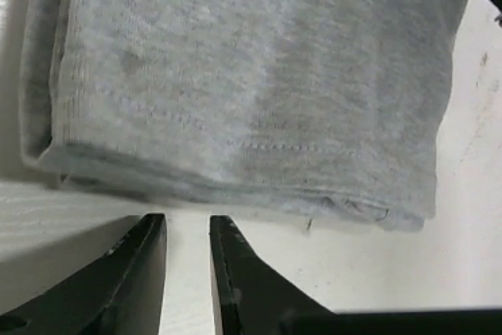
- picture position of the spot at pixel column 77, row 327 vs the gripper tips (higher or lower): lower
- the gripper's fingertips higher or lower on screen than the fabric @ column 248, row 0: lower
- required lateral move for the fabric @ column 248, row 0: right
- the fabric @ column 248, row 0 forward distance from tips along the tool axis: 5 cm
